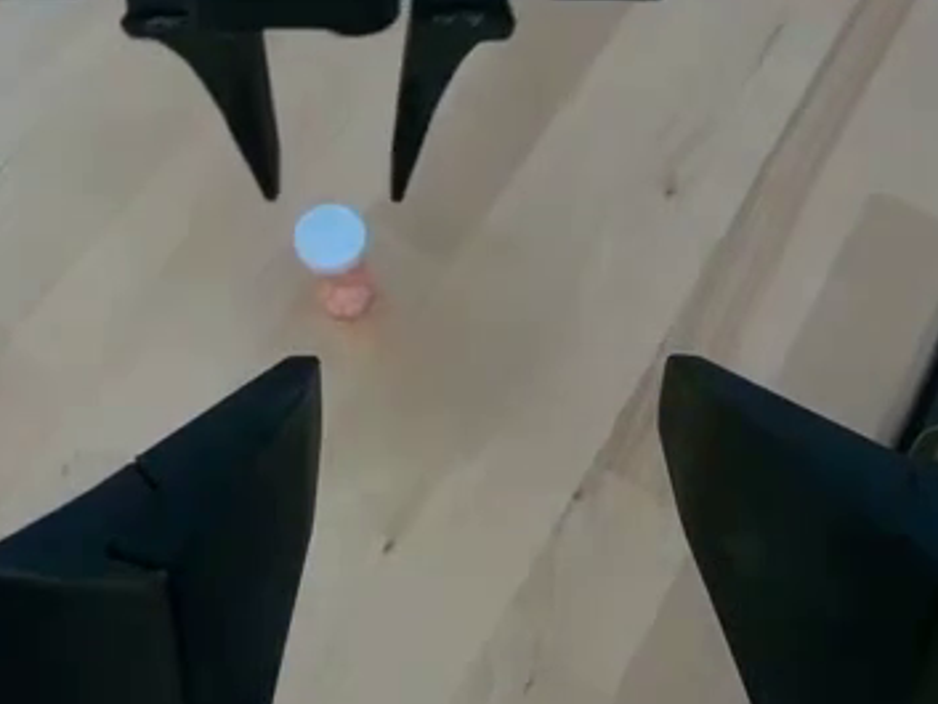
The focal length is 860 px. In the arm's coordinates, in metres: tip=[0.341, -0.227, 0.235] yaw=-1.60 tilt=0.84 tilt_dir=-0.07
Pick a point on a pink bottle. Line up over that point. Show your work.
Pink bottle: pixel (336, 266)
Where the gripper would land: (408, 607)
Offset right in the picture ≈ -0.029 m
Offset up in the picture ≈ 0.111 m
Picture right, in the arm's axes = (cos(yaw), sin(yaw)) = (cos(-1.60), sin(-1.60)) = (-0.029, -1.000)
Picture up, in the arm's axes = (-sin(yaw), cos(yaw)) = (1.000, -0.029)
Move = offset right × picture right + offset up × picture up = -0.029 × (-0.029, -1.000) + 0.111 × (1.000, -0.029) = (0.112, 0.026) m
Goal = tip + move = (0.341, -0.227) + (0.112, 0.026) = (0.453, -0.201) m
Distance to move = √(0.112² + 0.026²) = 0.115 m
Already lined up (within 0.02 m)? 0.115 ≥ 0.02, so no
